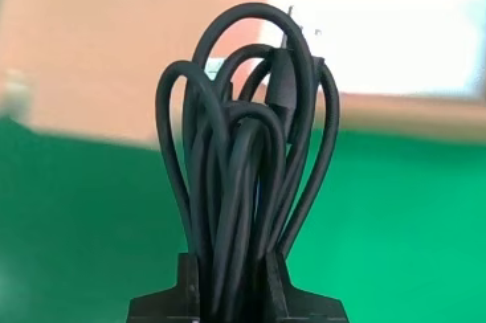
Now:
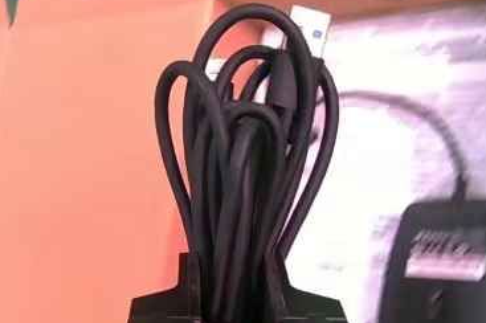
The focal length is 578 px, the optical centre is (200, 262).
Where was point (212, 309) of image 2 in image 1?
on the gripper
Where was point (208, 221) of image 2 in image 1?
on the gripper
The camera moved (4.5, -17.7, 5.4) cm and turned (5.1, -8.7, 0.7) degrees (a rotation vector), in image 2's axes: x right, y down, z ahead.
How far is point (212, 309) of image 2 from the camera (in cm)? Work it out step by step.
Same point in image 1: it moves with the camera, so can't triangulate
Depth by eye ≈ 15.5 cm
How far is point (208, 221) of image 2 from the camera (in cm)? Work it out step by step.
Same point in image 1: it moves with the camera, so can't triangulate
Depth by eye ≈ 15.7 cm
